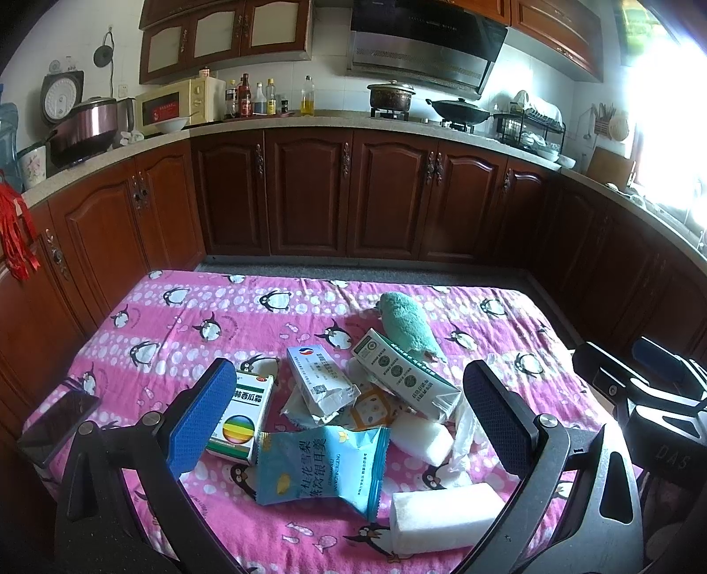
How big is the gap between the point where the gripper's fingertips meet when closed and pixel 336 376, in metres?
0.162

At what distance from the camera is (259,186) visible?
120.8cm

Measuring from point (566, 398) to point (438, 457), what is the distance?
24.8 cm

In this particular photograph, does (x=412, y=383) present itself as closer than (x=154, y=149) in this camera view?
Yes

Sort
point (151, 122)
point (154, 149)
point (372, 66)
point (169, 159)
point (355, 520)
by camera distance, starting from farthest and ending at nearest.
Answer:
point (372, 66), point (151, 122), point (169, 159), point (154, 149), point (355, 520)

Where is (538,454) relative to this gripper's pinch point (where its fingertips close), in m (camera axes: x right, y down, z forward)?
(0.054, 0.012, -0.078)

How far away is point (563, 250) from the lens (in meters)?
1.184

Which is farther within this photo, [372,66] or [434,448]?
[372,66]

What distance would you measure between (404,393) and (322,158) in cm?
115.7

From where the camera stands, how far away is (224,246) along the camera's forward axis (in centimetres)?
138.0

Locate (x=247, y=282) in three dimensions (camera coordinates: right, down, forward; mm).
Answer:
(-188, -13, 475)

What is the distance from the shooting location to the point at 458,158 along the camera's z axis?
1.150m

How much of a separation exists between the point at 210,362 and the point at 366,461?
24.6 centimetres

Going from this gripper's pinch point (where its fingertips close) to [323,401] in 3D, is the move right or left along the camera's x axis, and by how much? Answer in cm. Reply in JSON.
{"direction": "left", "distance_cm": 2.5}

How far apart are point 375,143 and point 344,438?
3.971ft

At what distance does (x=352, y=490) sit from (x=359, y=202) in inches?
49.42

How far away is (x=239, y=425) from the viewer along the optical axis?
0.235 metres

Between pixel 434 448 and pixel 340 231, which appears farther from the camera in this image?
pixel 340 231

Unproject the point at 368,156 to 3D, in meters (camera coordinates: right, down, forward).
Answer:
(0.085, -0.609, 1.151)

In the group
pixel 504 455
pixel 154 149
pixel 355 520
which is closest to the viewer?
pixel 504 455

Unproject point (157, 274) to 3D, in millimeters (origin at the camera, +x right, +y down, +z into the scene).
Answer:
(-404, -31, 468)

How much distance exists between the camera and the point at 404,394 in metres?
0.243

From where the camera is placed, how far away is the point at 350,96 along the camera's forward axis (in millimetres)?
1393

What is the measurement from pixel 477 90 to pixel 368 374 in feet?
6.318

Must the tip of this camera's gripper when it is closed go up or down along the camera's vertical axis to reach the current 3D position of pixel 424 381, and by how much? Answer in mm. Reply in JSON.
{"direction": "down", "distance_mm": 52}

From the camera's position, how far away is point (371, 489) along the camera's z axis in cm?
18.6

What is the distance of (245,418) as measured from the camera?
0.797 ft
